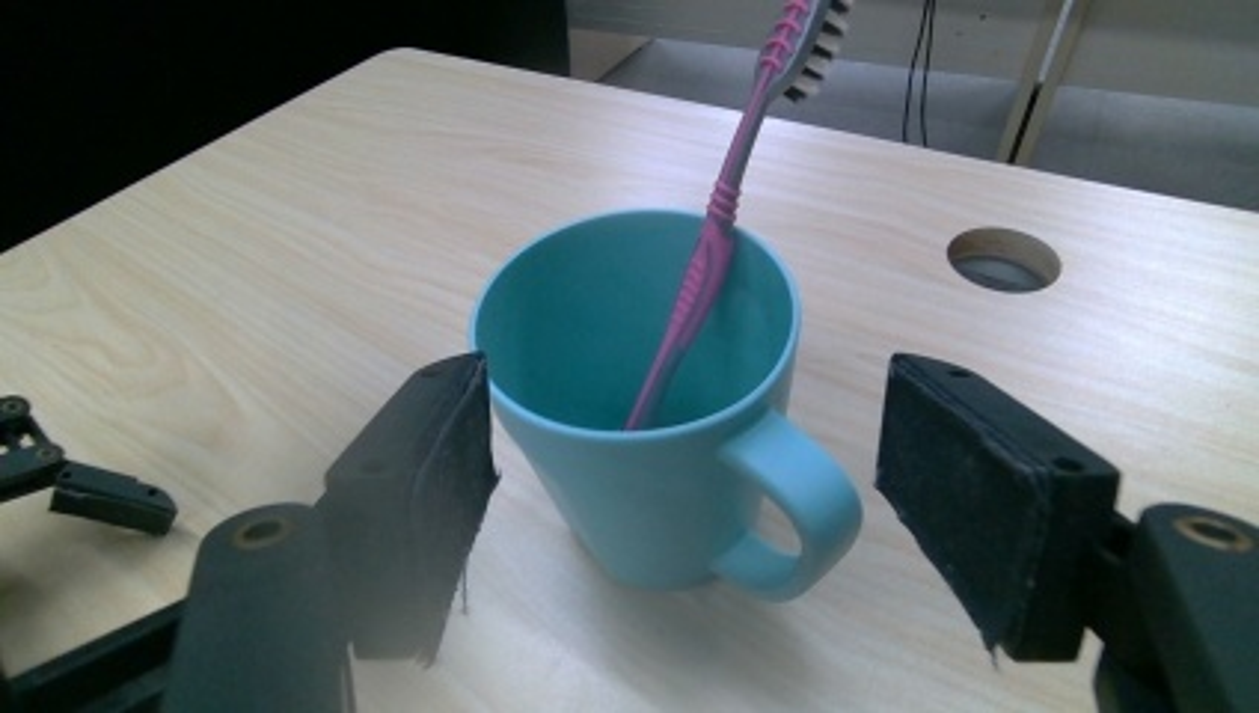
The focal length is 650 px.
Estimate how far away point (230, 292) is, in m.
0.370
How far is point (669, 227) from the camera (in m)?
0.200
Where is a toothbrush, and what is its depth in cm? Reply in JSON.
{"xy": [788, 72], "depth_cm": 17.2}
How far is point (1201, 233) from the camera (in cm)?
30.9
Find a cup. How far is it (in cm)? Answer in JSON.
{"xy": [657, 488], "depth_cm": 15.9}
